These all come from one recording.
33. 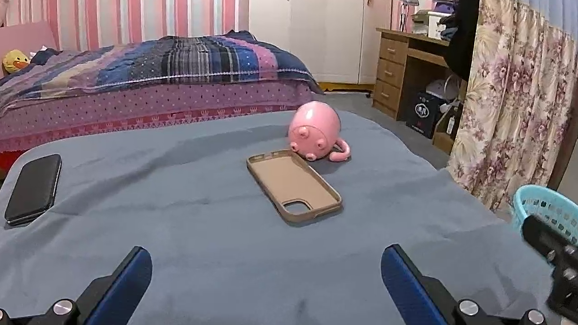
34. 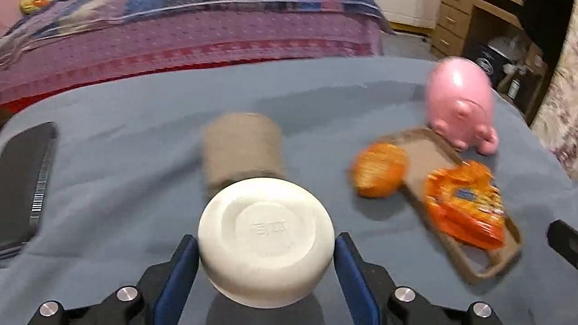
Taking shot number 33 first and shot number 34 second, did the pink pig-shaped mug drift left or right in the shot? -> Right
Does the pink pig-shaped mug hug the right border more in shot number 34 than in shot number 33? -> Yes
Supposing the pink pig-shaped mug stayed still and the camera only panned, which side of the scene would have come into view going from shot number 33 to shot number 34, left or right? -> Left
